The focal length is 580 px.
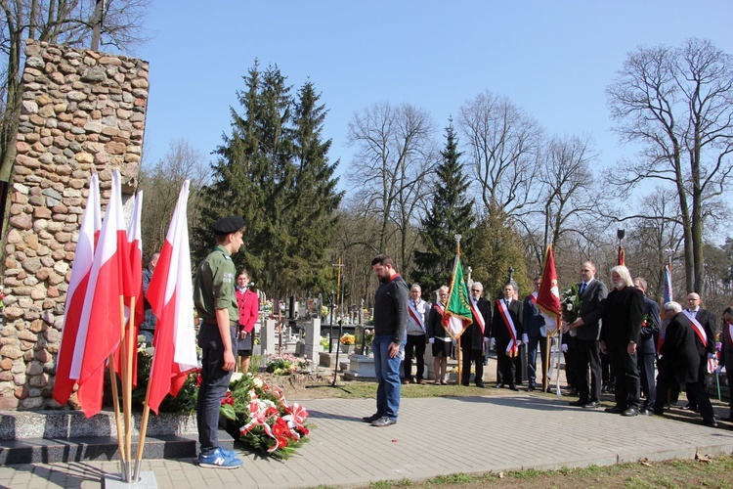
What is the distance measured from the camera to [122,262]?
460 centimetres

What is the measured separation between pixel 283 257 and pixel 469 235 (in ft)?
47.0

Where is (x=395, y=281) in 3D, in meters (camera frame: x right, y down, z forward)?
(0.37, 0.47, 7.51)

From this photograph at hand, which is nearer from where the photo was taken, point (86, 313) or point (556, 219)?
point (86, 313)

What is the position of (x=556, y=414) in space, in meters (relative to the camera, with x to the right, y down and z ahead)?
(2.85, 2.54, 8.74)

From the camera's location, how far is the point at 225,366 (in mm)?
4941

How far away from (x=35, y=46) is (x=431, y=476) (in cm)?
586

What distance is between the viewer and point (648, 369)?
9.56m

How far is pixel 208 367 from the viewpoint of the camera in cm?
504

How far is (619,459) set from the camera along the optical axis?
6.11 m

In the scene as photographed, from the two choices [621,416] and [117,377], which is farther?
[621,416]

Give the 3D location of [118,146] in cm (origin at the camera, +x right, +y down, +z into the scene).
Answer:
(-263, -104, 620)

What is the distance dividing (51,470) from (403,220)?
42.6 meters

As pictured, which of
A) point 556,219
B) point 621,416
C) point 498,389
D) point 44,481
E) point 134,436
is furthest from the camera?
point 556,219

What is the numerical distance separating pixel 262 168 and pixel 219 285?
111 feet

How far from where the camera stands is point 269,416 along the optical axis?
5.80 meters

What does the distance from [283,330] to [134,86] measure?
18.3m

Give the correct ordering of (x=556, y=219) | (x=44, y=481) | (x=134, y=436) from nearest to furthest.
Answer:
(x=44, y=481), (x=134, y=436), (x=556, y=219)

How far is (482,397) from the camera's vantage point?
1023cm

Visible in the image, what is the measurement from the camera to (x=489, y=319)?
12508mm

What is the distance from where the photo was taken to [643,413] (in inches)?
360

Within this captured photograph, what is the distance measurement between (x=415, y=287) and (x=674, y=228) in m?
36.8

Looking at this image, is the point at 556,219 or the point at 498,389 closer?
the point at 498,389
